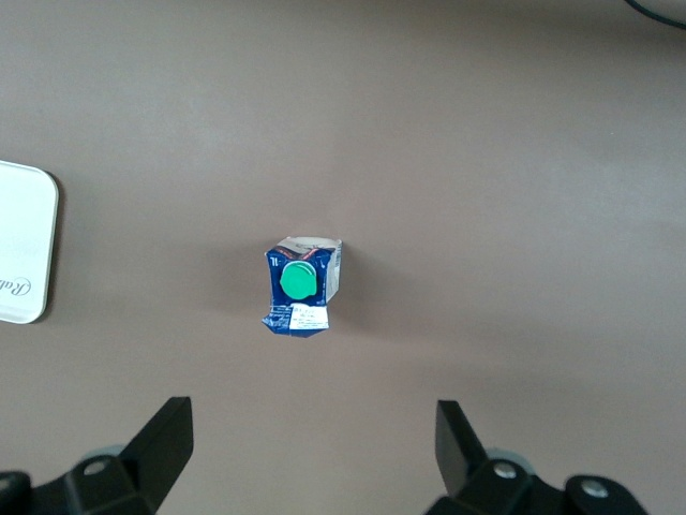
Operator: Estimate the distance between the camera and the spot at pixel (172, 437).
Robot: around 13.3 cm
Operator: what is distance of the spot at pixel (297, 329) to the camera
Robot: around 38.3 cm
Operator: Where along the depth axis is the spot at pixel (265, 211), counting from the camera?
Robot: around 56.2 cm
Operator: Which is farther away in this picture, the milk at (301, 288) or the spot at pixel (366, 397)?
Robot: the spot at pixel (366, 397)
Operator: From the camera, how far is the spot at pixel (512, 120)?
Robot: around 53.7 cm
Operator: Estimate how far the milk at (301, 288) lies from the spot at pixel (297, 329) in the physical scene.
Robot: around 4.1 cm
